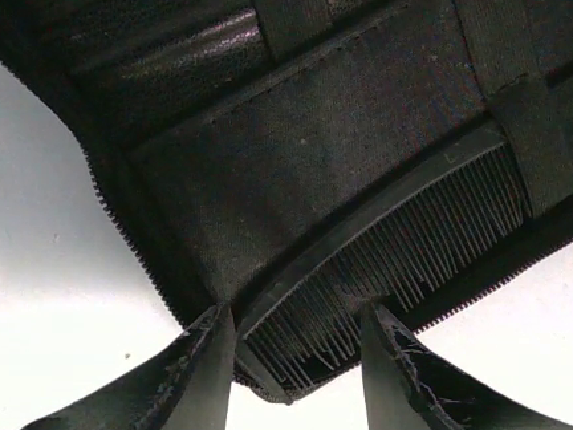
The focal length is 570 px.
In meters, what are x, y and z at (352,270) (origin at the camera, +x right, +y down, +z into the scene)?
(0.019, 0.016, 0.160)

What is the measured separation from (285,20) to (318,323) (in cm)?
8.1

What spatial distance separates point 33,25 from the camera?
0.402 feet

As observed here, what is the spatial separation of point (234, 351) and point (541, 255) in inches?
4.03

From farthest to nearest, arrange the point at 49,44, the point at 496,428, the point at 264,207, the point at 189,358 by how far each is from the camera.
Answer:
the point at 264,207 > the point at 49,44 > the point at 189,358 > the point at 496,428

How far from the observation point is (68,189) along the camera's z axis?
14.2 cm

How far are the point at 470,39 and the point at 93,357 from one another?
0.13 meters

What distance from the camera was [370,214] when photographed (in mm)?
158

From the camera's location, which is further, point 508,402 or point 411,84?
point 411,84

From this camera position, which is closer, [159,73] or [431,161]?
[159,73]

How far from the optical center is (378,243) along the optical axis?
6.30 inches

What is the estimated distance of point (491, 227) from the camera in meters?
0.17

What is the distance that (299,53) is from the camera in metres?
0.14

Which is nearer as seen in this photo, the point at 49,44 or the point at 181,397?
the point at 181,397

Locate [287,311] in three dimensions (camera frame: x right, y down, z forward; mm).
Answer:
(0, 27, 157)

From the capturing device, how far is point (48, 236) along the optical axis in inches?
5.63

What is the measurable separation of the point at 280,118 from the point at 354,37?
2.8 centimetres

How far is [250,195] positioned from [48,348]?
6.7 centimetres

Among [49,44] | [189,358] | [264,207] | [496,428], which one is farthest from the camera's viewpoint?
[264,207]

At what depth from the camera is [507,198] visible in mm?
170

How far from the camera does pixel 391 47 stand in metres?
0.15

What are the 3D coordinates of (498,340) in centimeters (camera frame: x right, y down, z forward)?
(7.5, 4.4, 19.8)

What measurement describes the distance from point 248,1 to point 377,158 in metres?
0.05
